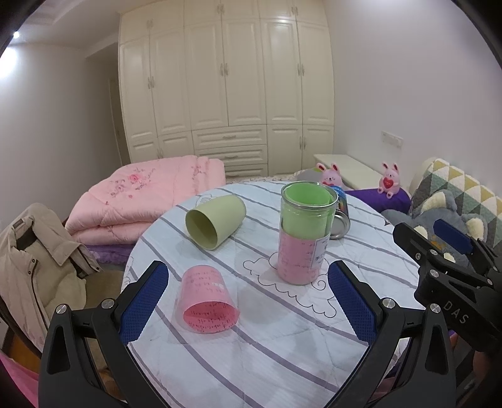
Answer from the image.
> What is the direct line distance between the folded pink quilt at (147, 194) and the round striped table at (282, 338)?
about 95.2 cm
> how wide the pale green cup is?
about 7.6 cm
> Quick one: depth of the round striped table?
about 18.3 cm
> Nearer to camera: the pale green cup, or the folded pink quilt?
the pale green cup
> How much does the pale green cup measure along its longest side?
about 12.1 cm
